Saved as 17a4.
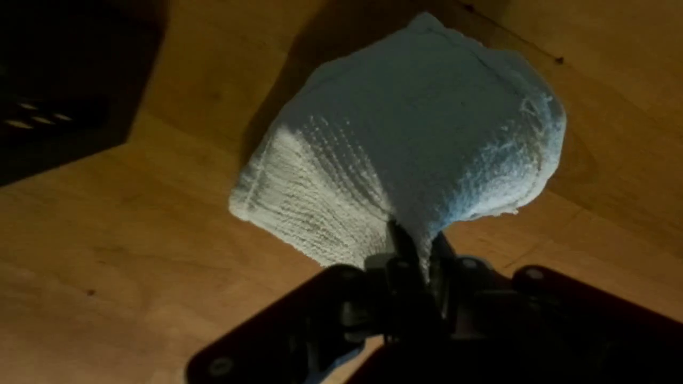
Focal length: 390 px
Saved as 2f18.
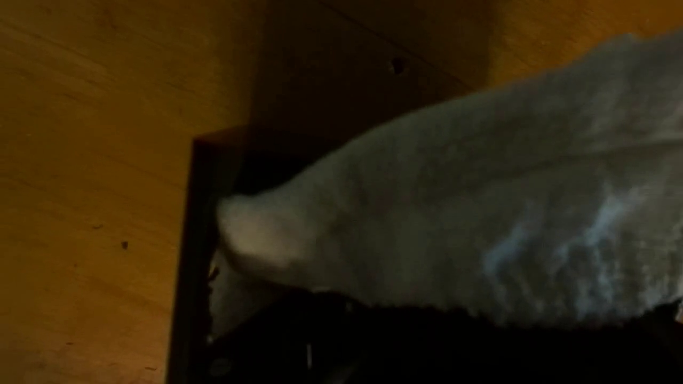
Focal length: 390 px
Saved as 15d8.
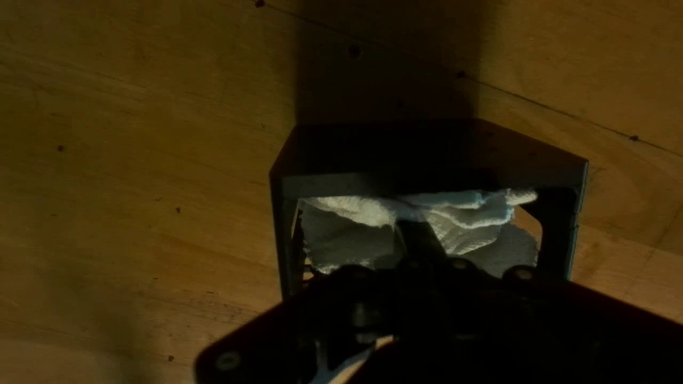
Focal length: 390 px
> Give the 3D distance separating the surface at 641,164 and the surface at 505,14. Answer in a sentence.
The distance from the surface at 641,164 to the surface at 505,14 is 16.1 centimetres.
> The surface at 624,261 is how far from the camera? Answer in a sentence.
The image puts the surface at 624,261 at a depth of 33.3 centimetres.
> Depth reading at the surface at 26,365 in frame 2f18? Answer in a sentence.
The range from the camera to the surface at 26,365 in frame 2f18 is 22.3 centimetres.
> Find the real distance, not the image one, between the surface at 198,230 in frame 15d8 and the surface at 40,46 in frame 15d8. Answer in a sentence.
Measured point to point, the surface at 198,230 in frame 15d8 and the surface at 40,46 in frame 15d8 are 16.5 centimetres apart.
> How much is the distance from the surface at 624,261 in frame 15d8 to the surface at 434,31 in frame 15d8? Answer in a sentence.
The vector from the surface at 624,261 in frame 15d8 to the surface at 434,31 in frame 15d8 has a length of 25.2 centimetres.
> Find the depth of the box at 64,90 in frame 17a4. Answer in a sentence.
The box at 64,90 in frame 17a4 sits 18.3 centimetres from the camera.
